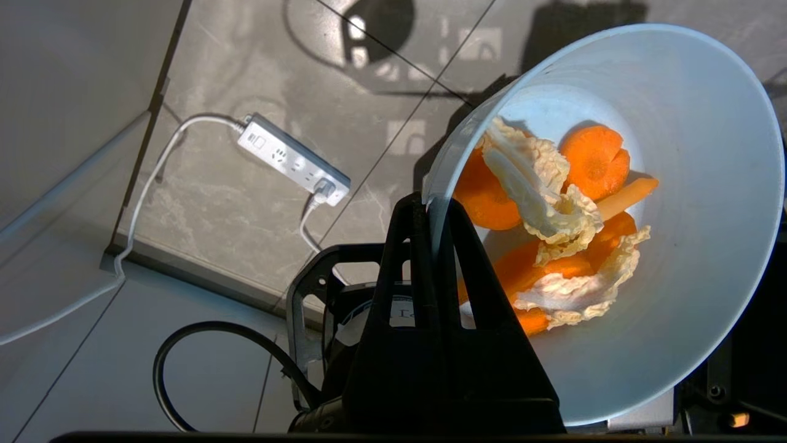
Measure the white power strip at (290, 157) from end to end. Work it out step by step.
True size: about 21.0 cm
Opposite edges: (245, 127), (346, 194)
Apparent size = sqrt((346 - 245)^2 + (194 - 127)^2) = 121 px
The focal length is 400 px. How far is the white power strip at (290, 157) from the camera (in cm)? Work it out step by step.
Distance = focal length * true size / apparent size = 400 * 21.0 / 121 = 69.4 cm
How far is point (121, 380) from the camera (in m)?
0.647
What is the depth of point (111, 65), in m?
0.390
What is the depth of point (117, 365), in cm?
65.9
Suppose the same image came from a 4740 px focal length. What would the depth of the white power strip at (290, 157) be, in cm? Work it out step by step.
Distance = focal length * true size / apparent size = 4740 * 21.0 / 121 = 822.6 cm
